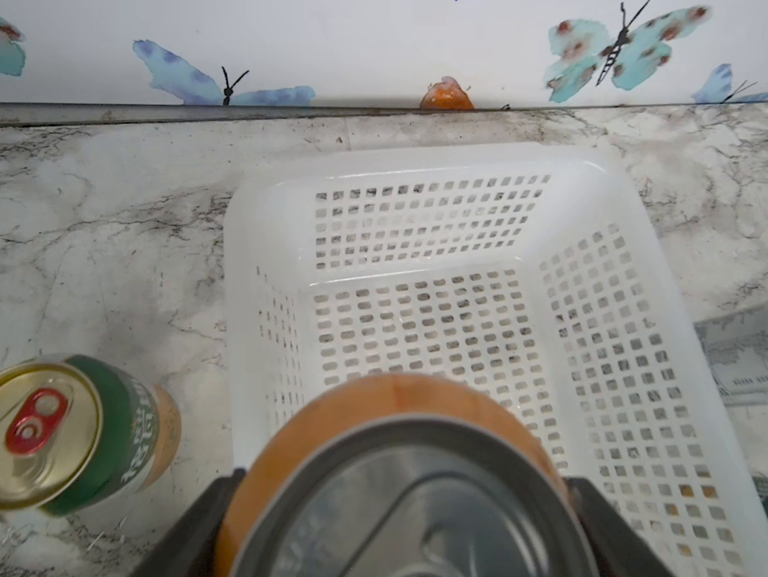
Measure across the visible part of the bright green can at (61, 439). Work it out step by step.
Real span ≈ 6.1 cm
Endpoints: (34, 359), (85, 506)
Span in the image = √((85 − 34)² + (506 − 359)²) = 156 px
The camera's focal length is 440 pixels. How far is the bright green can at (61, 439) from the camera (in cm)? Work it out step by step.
Distance from the camera = focal length × real span / span in the image = 440 × 6.1 / 156 = 17.2 cm
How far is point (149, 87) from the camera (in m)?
0.356
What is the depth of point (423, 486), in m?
0.066
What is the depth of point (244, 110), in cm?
38.4
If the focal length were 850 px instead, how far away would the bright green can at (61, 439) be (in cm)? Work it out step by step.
Distance from the camera = focal length × real span / span in the image = 850 × 6.1 / 156 = 33.2 cm
